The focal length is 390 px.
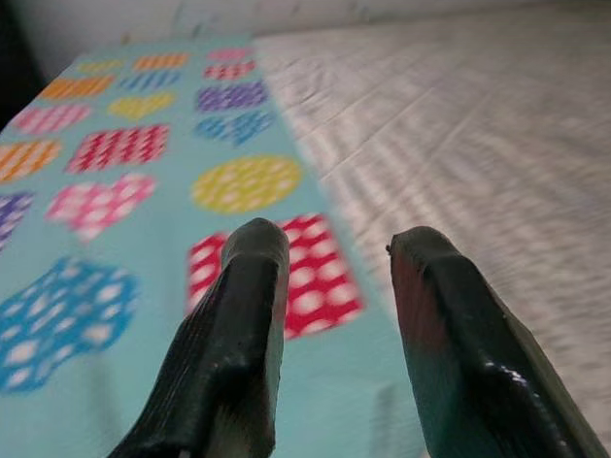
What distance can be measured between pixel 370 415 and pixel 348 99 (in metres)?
0.574

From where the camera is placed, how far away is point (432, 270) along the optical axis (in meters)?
0.074

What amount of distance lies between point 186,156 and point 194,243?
21.2cm

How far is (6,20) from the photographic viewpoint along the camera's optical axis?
101.6cm

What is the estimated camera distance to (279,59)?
95.7cm

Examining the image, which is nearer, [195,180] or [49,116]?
[195,180]

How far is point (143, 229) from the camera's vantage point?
1.382 feet

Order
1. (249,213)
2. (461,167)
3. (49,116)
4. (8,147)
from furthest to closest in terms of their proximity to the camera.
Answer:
(49,116), (8,147), (461,167), (249,213)

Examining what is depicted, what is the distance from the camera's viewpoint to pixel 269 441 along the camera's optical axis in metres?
0.076

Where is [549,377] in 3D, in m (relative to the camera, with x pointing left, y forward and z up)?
(-0.038, 0.060, -0.023)

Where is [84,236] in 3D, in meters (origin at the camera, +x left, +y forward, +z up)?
(0.237, 0.420, -0.008)

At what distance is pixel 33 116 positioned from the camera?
725 mm

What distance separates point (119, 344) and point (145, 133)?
1.437ft

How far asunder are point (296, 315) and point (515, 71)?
0.729 metres

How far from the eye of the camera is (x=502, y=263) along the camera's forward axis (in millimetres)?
341

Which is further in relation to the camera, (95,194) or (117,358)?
(95,194)

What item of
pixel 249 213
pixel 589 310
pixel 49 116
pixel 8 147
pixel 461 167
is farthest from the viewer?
pixel 49 116

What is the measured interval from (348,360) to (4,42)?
1213 mm

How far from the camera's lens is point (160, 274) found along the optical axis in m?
0.357

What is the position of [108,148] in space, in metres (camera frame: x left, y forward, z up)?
(0.302, 0.600, 0.123)

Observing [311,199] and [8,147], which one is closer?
[311,199]

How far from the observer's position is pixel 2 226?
1.474 feet

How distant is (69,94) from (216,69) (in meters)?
0.314
